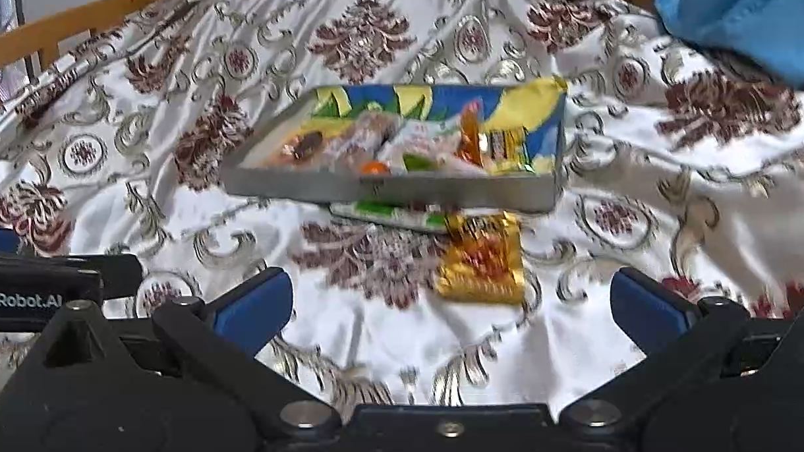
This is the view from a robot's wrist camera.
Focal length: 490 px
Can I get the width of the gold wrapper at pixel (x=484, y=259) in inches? 2.4
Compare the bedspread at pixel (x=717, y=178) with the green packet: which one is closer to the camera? bedspread
